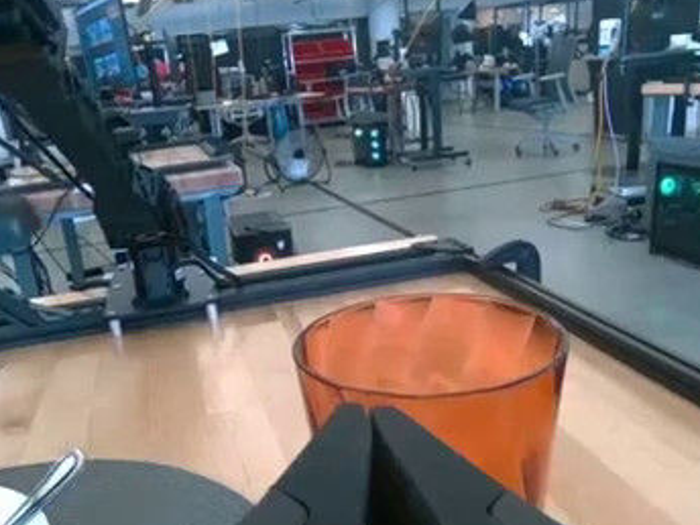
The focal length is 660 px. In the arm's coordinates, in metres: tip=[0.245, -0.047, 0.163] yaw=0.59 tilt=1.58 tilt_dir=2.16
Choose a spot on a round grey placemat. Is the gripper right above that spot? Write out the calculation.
Round grey placemat: pixel (137, 515)
Going straight down, the gripper lands: below the picture
Offset right in the picture ≈ -0.148 m
Offset up in the picture ≈ 0.279 m
Picture right, in the arm's axes = (cos(yaw), sin(yaw)) = (cos(0.59), sin(0.59)) = (0.831, 0.556)
Picture up, in the arm's axes = (-sin(yaw), cos(yaw)) = (-0.556, 0.831)
Move = offset right × picture right + offset up × picture up = -0.148 × (0.831, 0.556) + 0.279 × (-0.556, 0.831) = (-0.278, 0.150) m
Goal = tip + move = (0.245, -0.047) + (-0.278, 0.150) = (-0.033, 0.103) m
Distance to move = √((-0.278)² + 0.150²) = 0.316 m
Lined up (within 0.02 m)? 0.316 ≥ 0.02, so no
